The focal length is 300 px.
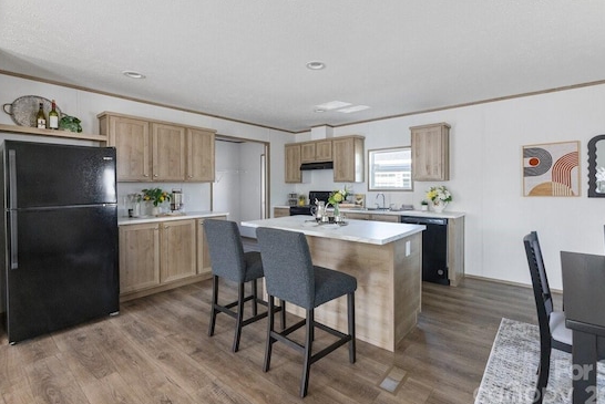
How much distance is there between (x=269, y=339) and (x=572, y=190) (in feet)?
12.8

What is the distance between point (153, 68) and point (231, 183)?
4.58m

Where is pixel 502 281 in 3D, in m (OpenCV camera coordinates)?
(2.74, 1.08, 4.01)

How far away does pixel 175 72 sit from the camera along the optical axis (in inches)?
123

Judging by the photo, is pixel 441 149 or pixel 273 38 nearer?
pixel 273 38

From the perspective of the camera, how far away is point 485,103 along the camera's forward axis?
4051mm

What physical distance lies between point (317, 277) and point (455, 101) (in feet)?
11.2

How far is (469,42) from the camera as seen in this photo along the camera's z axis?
7.75ft

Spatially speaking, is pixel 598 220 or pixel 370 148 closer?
pixel 598 220

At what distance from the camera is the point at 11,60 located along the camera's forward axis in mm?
2904

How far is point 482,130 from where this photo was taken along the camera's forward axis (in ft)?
13.5

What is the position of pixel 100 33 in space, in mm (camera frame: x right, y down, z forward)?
(-1570, -1317, 2331)

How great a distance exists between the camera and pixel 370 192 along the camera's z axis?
5413mm

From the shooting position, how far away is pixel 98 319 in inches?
126

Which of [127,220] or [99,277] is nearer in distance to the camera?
[99,277]

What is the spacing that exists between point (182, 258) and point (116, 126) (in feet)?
6.09

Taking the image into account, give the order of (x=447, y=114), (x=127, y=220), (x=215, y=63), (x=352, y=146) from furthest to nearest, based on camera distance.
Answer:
(x=352, y=146) > (x=447, y=114) > (x=127, y=220) > (x=215, y=63)

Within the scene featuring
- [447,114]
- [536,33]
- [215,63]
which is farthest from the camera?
[447,114]

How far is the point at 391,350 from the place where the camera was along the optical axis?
2.45 metres

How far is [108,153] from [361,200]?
394 centimetres

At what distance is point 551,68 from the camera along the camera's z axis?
9.41 feet

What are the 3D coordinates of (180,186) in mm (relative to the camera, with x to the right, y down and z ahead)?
(-1877, -251, 4676)

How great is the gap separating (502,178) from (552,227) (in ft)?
2.71
